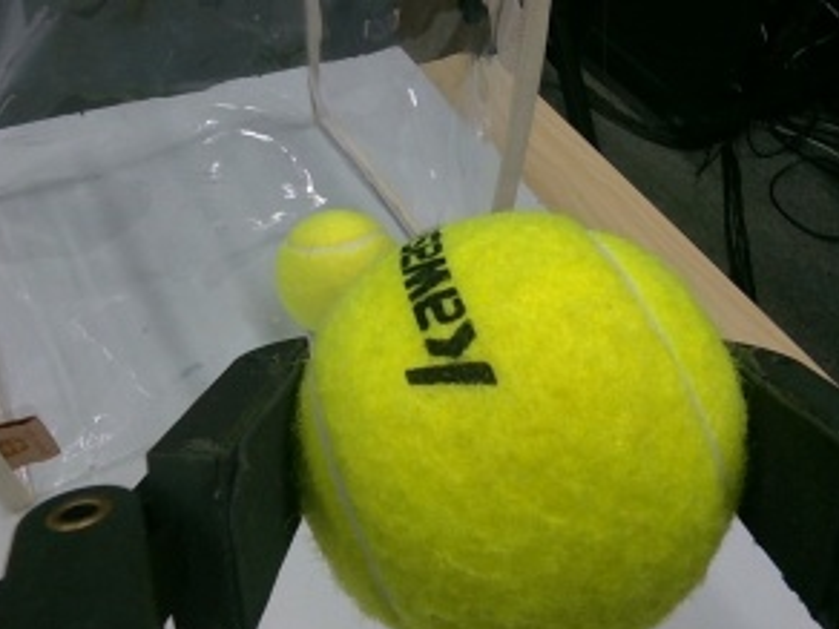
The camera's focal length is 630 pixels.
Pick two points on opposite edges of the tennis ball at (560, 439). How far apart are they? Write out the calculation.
Physical span ≈ 5.7 cm
Edges: (303, 439), (742, 439)
Span in the image = 742 - 303 = 439 px
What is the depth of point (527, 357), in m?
0.071
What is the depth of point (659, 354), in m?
0.074
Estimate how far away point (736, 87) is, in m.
1.503
